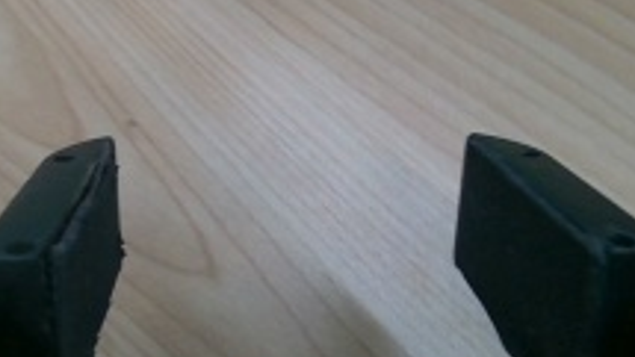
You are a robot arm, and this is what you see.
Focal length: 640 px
Point (344, 54): how much farther than point (571, 311)?

3.1 inches

How far is point (33, 210) from me, looking through this camera?

2.9 inches

So how far away from us is point (193, 202) in this picture?

5.1 inches

camera to point (589, 178) distance pls

6.0 inches

depth of point (358, 243)

5.3 inches

